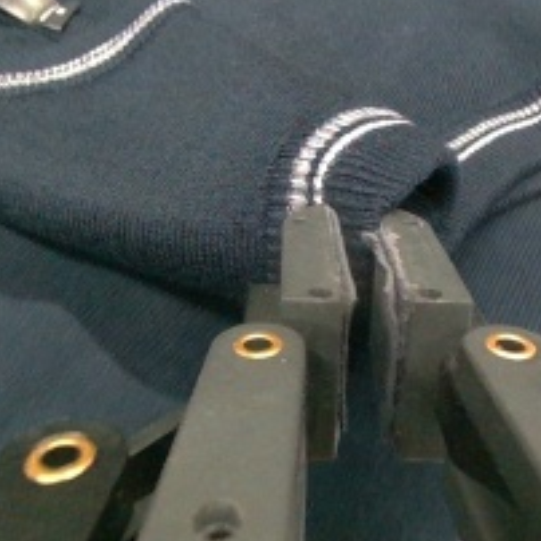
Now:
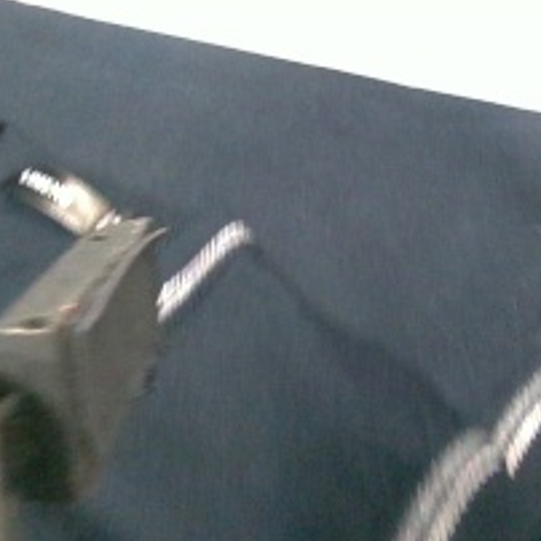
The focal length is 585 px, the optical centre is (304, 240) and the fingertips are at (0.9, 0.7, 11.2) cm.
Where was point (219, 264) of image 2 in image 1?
[159, 18]
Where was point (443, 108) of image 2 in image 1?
out of view
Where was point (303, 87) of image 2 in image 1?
out of view
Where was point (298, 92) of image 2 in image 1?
out of view
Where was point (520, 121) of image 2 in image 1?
out of view
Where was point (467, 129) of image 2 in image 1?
out of view
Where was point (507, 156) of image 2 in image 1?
out of view
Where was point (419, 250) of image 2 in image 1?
[359, 48]
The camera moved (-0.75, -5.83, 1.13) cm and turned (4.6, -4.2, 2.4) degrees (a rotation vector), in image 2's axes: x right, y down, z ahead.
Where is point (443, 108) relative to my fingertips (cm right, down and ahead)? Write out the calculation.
Match in image 1: out of view, so can't triangulate
Depth ≈ 24.8 cm
Right of the camera = (x - centre x) × depth / focal length = (443 - 304) × 24.8 / 585 = 5.9 cm
Down from the camera = (y - centre y) × depth / focal length = (108 - 240) × 24.8 / 585 = -5.6 cm
Offset = (right, down, depth) - fingertips = (5.9, -5.6, 24.8) - (0.9, 0.7, 11.2) = (5.0, -6.3, 13.6) cm
Would the fingertips close on that exact spot? no
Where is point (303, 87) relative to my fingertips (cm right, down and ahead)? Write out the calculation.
Match in image 1: out of view, so can't triangulate
Depth ≈ 27.7 cm
Right of the camera = (x - centre x) × depth / focal length = (303 - 304) × 27.7 / 585 = 0.0 cm
Down from the camera = (y - centre y) × depth / focal length = (87 - 240) × 27.7 / 585 = -7.2 cm
Offset = (right, down, depth) - fingertips = (0.0, -7.2, 27.7) - (0.9, 0.7, 11.2) = (-0.9, -7.9, 16.5) cm
Would the fingertips close on that exact spot? no
